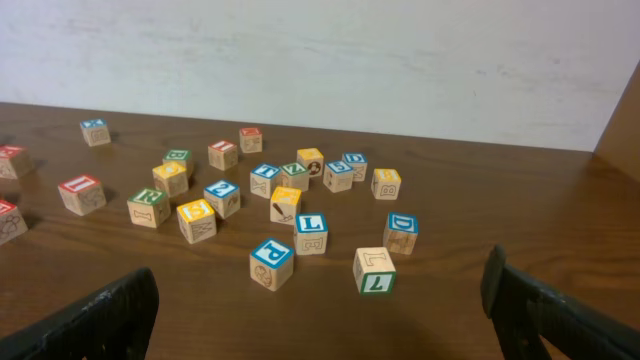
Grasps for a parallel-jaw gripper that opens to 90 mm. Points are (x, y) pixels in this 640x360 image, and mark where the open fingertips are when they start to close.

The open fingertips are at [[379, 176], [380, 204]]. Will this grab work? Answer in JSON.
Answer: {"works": true}

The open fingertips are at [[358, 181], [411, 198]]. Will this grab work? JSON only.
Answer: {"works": true}

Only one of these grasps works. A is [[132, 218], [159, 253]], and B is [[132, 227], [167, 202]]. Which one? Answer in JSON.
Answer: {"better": "B", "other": "finger_hits_object"}

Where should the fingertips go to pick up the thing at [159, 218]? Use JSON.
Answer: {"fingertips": [[129, 235], [177, 198]]}

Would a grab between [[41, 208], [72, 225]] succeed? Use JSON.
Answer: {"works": false, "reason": "misses"}

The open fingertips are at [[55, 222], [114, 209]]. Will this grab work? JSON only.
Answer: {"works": false, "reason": "slips"}

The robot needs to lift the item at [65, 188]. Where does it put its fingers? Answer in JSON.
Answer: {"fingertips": [[54, 211], [114, 194]]}

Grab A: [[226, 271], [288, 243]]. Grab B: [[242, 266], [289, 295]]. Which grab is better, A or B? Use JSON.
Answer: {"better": "B", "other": "slips"}

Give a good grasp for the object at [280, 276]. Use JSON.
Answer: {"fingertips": [[232, 266], [313, 279]]}

